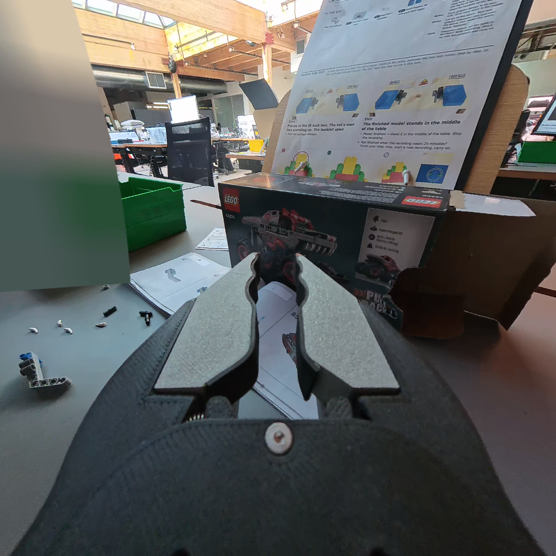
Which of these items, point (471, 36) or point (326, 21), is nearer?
point (471, 36)

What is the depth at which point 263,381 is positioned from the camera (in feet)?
0.717

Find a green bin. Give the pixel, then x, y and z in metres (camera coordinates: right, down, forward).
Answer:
(153, 210), at (-0.245, -0.133, 0.459)

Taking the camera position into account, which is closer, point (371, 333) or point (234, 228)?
point (371, 333)

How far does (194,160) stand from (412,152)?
61.60 inches

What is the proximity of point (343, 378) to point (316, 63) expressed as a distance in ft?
1.664

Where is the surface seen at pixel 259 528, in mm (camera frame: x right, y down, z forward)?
(-3, 42, 39)

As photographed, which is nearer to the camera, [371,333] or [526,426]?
[371,333]

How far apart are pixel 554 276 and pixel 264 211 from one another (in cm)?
44.2

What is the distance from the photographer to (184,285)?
35.2 centimetres

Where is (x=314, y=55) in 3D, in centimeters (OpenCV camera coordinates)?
(6.2, -37.5, 39.3)

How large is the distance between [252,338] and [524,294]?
0.303 meters

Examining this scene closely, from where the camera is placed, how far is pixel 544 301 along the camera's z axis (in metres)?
0.302

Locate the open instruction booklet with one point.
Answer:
(180, 276)

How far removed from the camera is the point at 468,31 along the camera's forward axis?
11.52 inches

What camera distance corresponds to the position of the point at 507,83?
0.270 meters

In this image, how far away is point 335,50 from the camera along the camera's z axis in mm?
378

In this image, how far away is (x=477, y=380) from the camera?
216 mm

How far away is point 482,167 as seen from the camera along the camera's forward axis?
28.1cm

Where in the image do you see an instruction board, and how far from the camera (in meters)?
[391, 90], 0.329 meters
